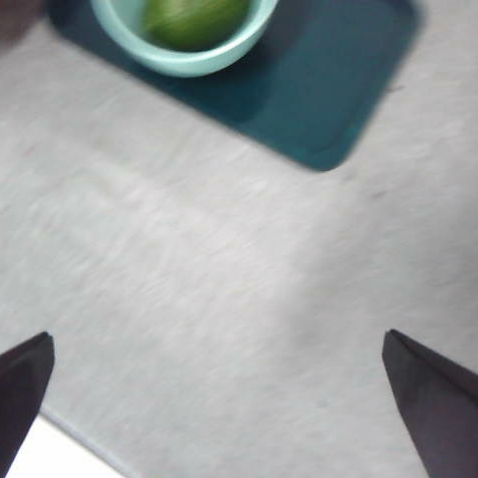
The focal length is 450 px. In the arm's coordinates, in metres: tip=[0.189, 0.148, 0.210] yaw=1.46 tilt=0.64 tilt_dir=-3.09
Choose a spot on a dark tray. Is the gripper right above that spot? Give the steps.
Dark tray: pixel (304, 92)
Spot straight below the gripper: (250, 353)
Gap right in the image ≈ 0.042 m
Gap up in the image ≈ 0.192 m
Image right, in the arm's axes = (cos(yaw), sin(yaw)) = (cos(1.46), sin(1.46)) = (0.111, 0.994)
Image up, in the arm's axes = (-sin(yaw), cos(yaw)) = (-0.994, 0.111)
Move = gap right × image right + gap up × image up = 0.042 × (0.111, 0.994) + 0.192 × (-0.994, 0.111) = (-0.186, 0.063) m
Goal = tip + move = (0.189, 0.148) + (-0.186, 0.063) = (0.003, 0.211) m
Distance to move = √((-0.186)² + 0.063²) = 0.196 m
Lined up (within 0.02 m)? 0.196 ≥ 0.02, so no
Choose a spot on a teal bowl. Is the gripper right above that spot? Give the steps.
Teal bowl: pixel (118, 15)
Spot straight below the gripper: (250, 353)
Gap right in the image ≈ -0.087 m
Gap up in the image ≈ 0.226 m
Image right, in the arm's axes = (cos(yaw), sin(yaw)) = (cos(1.46), sin(1.46)) = (0.111, 0.994)
Image up, in the arm's axes = (-sin(yaw), cos(yaw)) = (-0.994, 0.111)
Move = gap right × image right + gap up × image up = -0.087 × (0.111, 0.994) + 0.226 × (-0.994, 0.111) = (-0.234, -0.061) m
Goal = tip + move = (0.189, 0.148) + (-0.234, -0.061) = (-0.045, 0.087) m
Distance to move = √((-0.234)² + (-0.061)²) = 0.242 m
Lined up (within 0.02 m)? 0.242 ≥ 0.02, so no
